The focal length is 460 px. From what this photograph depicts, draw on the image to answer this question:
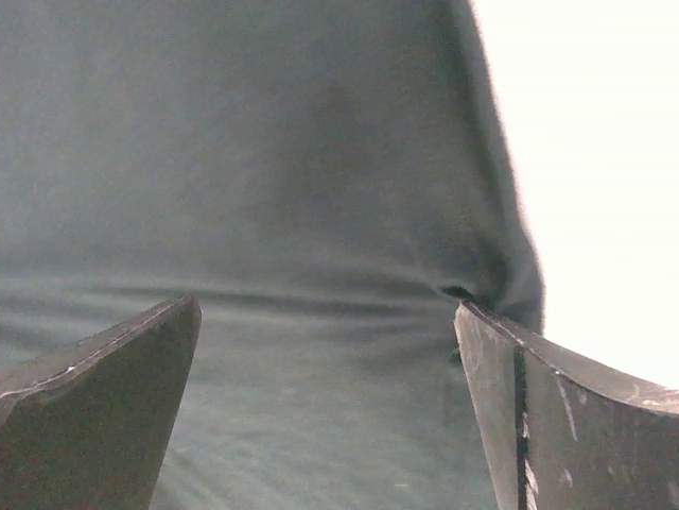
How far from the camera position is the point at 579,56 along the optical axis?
0.10 metres

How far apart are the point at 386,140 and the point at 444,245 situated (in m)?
0.04

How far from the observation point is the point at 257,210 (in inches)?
6.48

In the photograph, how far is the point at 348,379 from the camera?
0.19 meters

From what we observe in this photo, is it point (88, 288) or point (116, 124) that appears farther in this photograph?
point (88, 288)

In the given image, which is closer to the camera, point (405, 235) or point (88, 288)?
point (405, 235)

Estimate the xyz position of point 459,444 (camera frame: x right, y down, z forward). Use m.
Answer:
(0.048, 0.076, 0.181)

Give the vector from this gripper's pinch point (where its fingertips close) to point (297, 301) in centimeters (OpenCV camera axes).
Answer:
(-1.3, 0.1, 2.7)

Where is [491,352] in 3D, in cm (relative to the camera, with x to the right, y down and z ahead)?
(4.0, 2.6, 12.0)

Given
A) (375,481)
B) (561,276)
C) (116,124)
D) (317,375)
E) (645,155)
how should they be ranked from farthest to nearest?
1. (375,481)
2. (317,375)
3. (116,124)
4. (561,276)
5. (645,155)

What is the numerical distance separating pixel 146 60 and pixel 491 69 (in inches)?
4.40

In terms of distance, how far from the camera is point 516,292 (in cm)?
13.7

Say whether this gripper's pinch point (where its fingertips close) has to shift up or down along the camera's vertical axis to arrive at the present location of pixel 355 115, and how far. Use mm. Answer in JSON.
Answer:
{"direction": "up", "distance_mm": 57}

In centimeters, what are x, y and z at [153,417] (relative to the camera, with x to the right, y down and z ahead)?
(-4.7, 4.1, 11.5)

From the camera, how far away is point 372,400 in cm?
18.9

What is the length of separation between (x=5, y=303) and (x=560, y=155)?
0.34 m

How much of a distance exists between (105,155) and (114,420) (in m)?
0.12

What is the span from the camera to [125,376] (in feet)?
0.33

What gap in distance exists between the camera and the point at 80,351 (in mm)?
98

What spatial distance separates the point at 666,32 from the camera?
0.305 feet

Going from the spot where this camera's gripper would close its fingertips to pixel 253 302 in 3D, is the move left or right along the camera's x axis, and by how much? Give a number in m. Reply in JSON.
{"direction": "left", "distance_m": 0.032}

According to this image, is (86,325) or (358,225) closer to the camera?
(358,225)

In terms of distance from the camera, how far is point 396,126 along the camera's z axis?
0.418 feet

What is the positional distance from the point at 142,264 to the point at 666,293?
0.20 m

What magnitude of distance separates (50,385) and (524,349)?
9.2 cm

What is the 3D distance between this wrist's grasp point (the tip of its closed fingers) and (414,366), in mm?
44

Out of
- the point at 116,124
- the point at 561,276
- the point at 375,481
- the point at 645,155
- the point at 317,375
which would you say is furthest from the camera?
the point at 375,481
